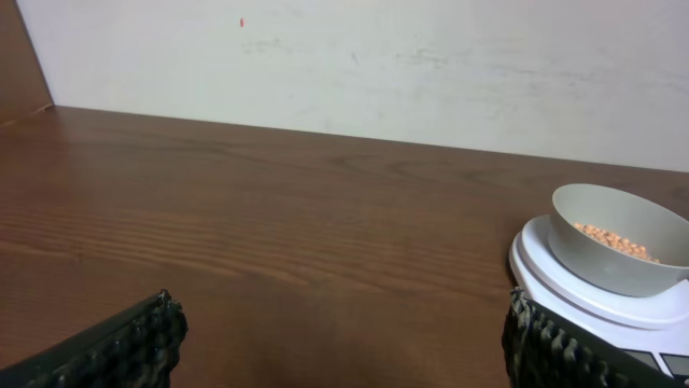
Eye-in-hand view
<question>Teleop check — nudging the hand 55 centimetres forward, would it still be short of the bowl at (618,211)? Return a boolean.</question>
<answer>false</answer>
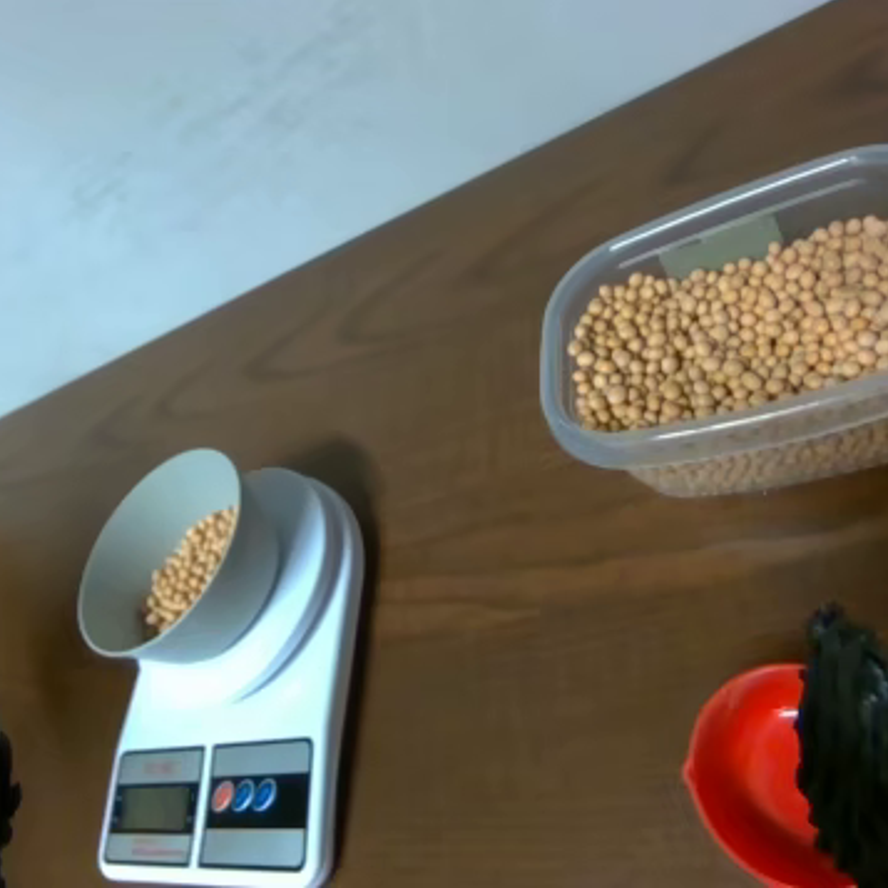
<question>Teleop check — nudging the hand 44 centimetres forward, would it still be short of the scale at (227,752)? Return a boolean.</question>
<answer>false</answer>
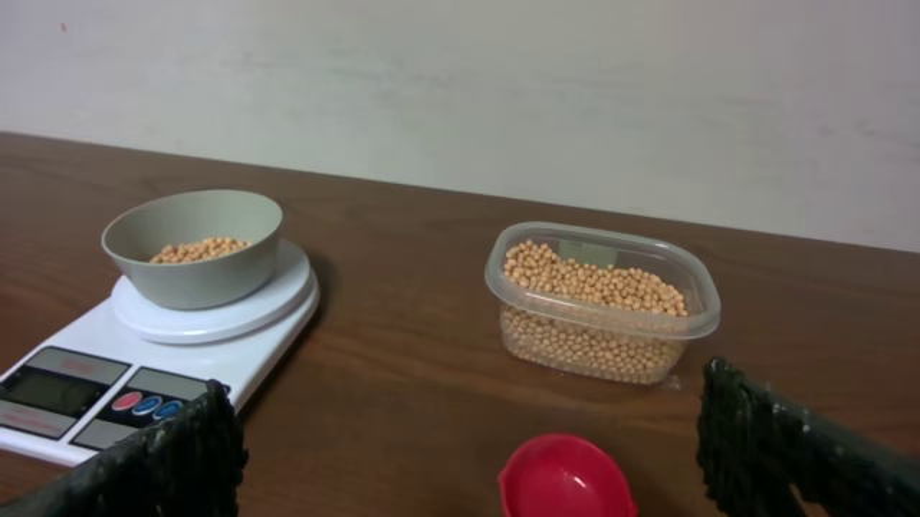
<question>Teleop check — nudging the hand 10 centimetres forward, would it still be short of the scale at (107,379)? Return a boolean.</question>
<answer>true</answer>
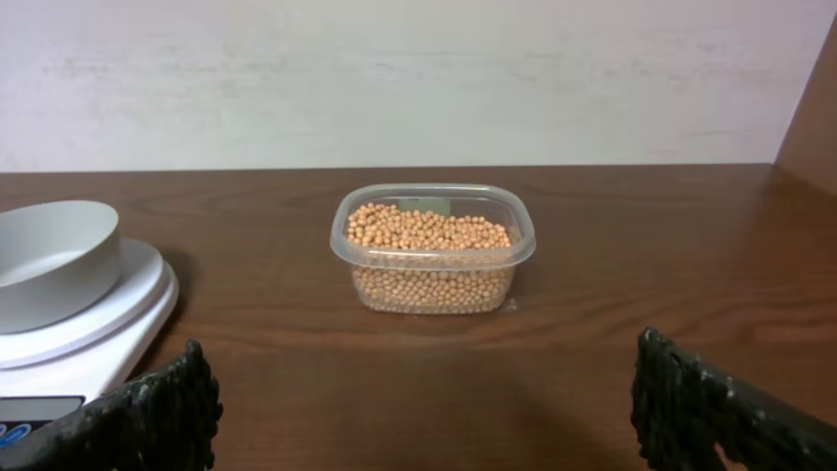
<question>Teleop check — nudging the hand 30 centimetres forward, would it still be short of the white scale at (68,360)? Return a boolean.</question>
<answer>false</answer>
